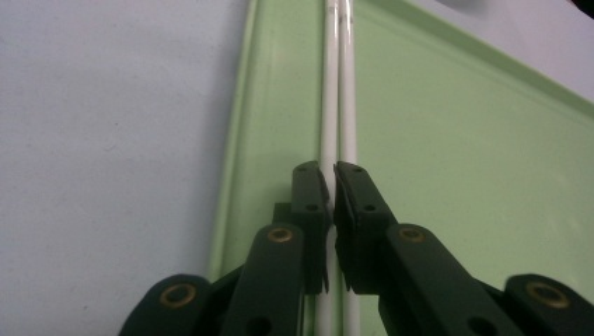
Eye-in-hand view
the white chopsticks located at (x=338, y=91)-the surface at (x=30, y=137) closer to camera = the surface at (x=30, y=137)
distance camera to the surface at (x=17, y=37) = 9.6cm
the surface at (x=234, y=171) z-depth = 10.9cm
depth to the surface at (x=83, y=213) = 8.6cm
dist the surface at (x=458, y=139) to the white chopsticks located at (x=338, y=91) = 8.3cm
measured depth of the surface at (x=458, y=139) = 17.8cm
